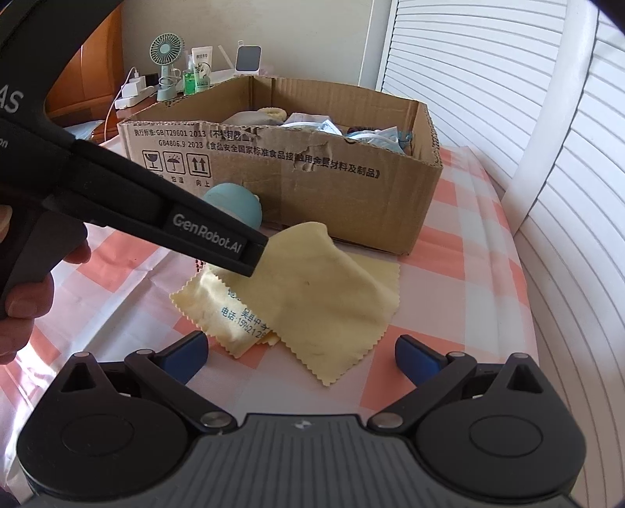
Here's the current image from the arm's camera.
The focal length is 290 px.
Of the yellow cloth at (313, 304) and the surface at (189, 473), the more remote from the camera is the yellow cloth at (313, 304).
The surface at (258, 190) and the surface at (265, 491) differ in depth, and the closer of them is the surface at (265, 491).
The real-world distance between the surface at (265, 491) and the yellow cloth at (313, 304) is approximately 11.5 centimetres.
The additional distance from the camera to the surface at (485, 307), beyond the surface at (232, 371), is 3.6 centimetres.
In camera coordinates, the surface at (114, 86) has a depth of 61.3 centimetres.
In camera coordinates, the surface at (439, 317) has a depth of 17.1 centimetres.
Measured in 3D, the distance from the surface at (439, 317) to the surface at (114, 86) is 97.9 centimetres.
